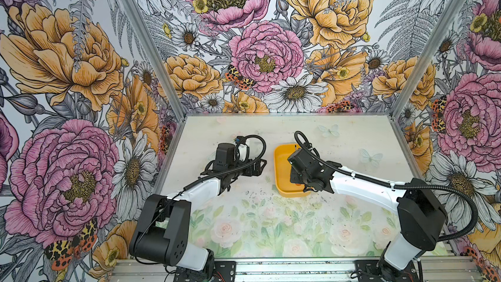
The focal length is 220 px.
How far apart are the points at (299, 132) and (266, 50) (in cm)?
47.2
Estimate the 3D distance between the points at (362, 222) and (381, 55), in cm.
72.6
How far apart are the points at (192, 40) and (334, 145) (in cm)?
80.5
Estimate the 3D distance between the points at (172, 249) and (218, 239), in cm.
42.3
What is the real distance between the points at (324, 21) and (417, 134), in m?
0.69
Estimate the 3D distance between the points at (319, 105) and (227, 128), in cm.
51.8
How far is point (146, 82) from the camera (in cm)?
95.5
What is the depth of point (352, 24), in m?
0.91
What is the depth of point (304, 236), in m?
0.83
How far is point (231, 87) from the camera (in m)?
1.15
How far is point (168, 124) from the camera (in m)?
1.15
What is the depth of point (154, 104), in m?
1.02
